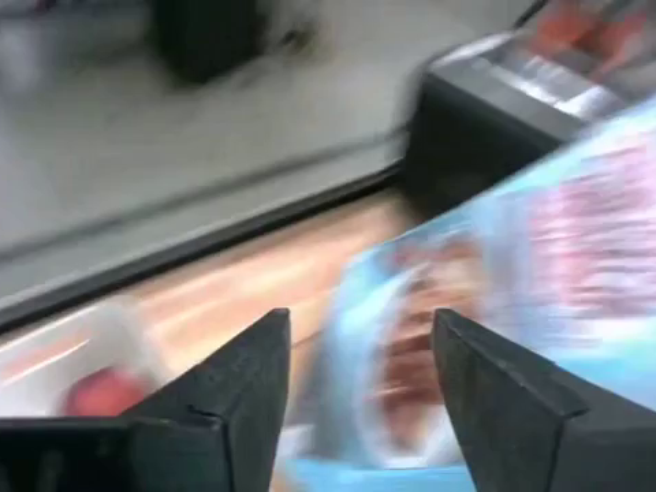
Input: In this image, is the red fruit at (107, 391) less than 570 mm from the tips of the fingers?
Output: yes
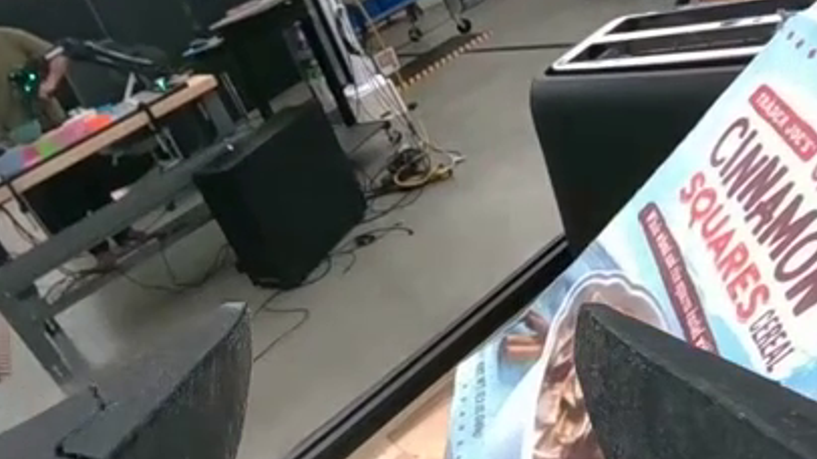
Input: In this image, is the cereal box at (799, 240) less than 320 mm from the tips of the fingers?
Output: yes
